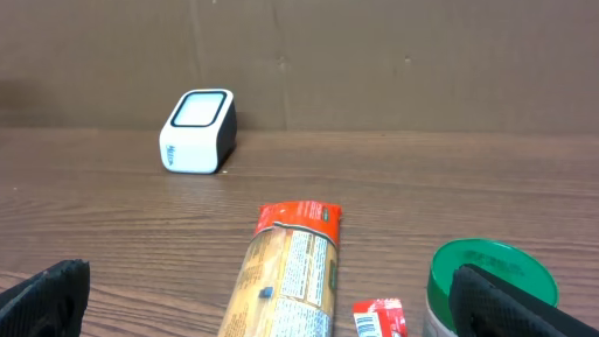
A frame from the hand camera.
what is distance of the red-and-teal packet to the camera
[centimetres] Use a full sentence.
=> The estimated depth of the red-and-teal packet from the camera is 24.7cm.
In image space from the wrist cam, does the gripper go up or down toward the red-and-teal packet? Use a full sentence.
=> Pointing the TCP at the red-and-teal packet means moving it in the image down.
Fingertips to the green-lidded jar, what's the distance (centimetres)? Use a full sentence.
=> The gap between the jaw tips and the green-lidded jar is about 19.7cm.
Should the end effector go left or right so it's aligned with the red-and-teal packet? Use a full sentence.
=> From the hand's current position, the red-and-teal packet is to the right.
